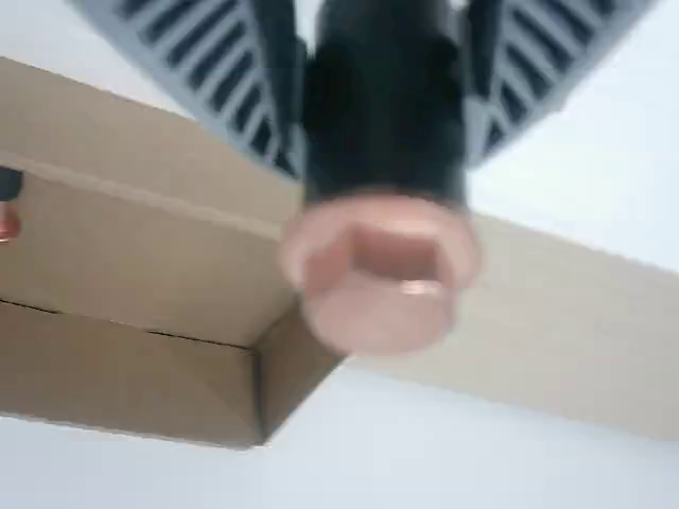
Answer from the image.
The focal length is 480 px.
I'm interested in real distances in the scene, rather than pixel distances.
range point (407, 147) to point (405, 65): 2.2cm
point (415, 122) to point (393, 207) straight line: 2.3cm
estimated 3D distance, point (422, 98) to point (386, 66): 1.2cm
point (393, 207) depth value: 10.2cm
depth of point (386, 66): 11.5cm
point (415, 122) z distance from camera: 11.0cm
